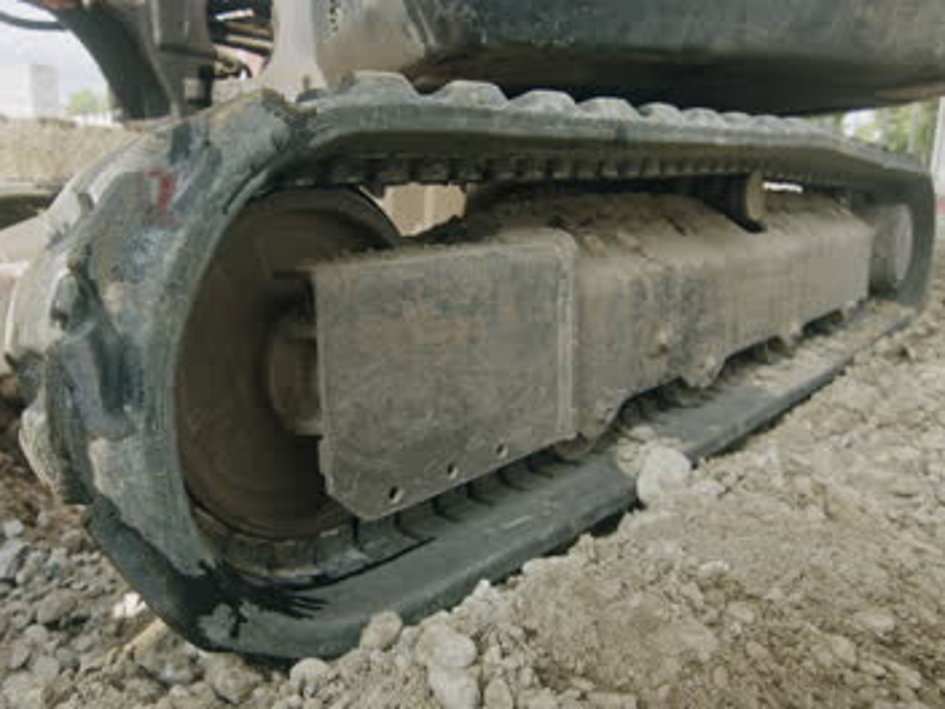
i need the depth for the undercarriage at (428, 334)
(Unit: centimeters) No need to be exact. about 144 centimeters
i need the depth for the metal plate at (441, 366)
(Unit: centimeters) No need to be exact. about 147 centimeters
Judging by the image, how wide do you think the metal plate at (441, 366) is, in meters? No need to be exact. about 0.40 meters
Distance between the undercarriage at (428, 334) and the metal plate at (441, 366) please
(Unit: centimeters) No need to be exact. about 6 centimeters
